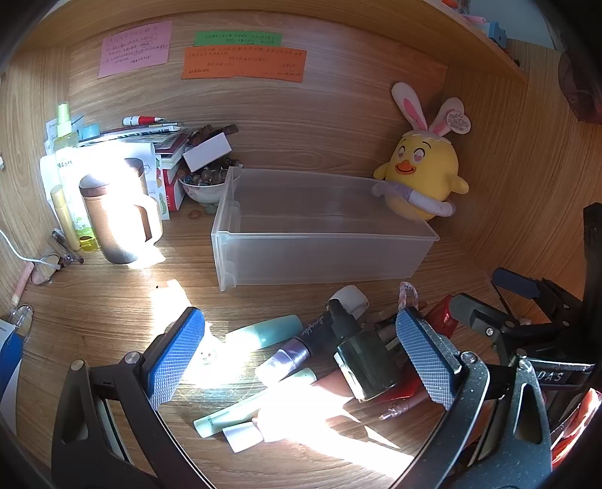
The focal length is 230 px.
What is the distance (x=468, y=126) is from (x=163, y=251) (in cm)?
56.3

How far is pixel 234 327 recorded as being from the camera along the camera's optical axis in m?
0.21

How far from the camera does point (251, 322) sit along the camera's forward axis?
21.6cm

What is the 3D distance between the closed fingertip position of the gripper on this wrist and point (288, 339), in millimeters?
90

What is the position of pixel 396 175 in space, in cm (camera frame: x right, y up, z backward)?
(17.4, 12.5, -38.8)

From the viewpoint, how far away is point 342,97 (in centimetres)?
36.6

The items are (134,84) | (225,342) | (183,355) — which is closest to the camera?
(183,355)

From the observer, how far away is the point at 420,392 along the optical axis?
6.32 inches

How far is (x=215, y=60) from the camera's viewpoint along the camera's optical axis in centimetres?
27.4

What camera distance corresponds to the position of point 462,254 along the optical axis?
14.43 inches

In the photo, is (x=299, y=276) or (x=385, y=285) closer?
(x=299, y=276)

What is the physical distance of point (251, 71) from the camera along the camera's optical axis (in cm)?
30.3

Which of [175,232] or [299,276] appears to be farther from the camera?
[175,232]

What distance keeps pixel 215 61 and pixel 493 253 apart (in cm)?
58.6

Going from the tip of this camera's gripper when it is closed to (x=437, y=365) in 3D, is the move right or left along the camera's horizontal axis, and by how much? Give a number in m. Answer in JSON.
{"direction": "right", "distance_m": 0.050}

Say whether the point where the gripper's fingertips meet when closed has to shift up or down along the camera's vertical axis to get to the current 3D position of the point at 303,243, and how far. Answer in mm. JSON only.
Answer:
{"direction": "up", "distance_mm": 35}

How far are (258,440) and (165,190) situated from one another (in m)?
0.33

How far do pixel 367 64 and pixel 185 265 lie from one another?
17.94 inches

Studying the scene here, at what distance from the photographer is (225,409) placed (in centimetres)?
13.5

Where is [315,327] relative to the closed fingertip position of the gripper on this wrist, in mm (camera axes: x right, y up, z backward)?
(12, -39, -63)

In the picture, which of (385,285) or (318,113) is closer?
(385,285)

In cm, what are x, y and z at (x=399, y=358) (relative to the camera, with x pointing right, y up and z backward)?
(9.2, -10.9, -18.6)

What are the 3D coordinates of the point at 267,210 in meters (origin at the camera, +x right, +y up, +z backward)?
(-0.054, 0.053, -0.366)

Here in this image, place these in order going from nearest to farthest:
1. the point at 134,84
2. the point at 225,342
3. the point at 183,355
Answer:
the point at 183,355 → the point at 225,342 → the point at 134,84

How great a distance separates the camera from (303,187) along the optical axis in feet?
1.14

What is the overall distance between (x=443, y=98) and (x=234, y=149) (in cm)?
47.0

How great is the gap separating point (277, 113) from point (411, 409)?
18.15 inches
